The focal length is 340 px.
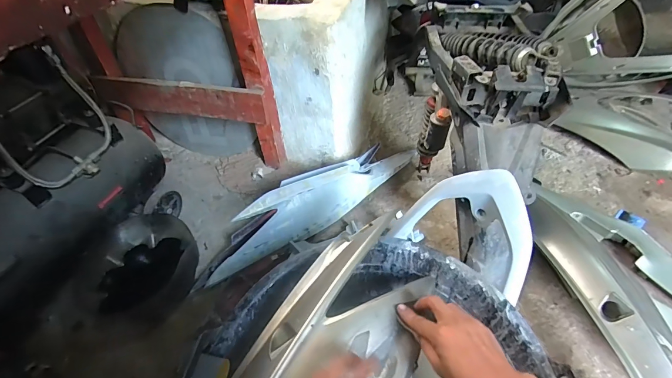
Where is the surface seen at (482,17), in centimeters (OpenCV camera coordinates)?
(37.8, -44.4, 86.7)

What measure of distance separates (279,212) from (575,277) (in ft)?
2.081

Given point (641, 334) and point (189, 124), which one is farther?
point (189, 124)

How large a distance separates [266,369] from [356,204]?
563mm

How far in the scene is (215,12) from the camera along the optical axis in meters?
0.817

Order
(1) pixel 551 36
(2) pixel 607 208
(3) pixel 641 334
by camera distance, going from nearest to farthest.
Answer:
(3) pixel 641 334, (2) pixel 607 208, (1) pixel 551 36

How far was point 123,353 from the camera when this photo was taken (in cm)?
70.2

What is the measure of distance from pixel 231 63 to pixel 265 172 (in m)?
0.318

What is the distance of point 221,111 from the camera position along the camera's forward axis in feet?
2.940

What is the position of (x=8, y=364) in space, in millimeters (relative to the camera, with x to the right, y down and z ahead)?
(-652, 349, 669)

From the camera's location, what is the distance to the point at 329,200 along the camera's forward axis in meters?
0.874

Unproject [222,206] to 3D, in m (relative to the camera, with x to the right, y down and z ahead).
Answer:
(-0.334, 0.051, 0.986)

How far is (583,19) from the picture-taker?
43.88 inches

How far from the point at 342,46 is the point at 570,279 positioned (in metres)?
0.695

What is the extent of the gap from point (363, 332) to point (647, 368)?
48.5 cm

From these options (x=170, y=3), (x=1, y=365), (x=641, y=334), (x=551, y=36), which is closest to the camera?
(x=641, y=334)

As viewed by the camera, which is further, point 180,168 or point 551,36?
point 551,36

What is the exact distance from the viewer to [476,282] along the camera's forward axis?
1.685 feet

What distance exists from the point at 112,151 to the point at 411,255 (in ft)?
2.294

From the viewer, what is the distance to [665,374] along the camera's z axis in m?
0.525

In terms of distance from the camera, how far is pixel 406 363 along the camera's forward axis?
1.429 ft

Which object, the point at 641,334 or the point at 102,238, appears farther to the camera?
the point at 102,238

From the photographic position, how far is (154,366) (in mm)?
681
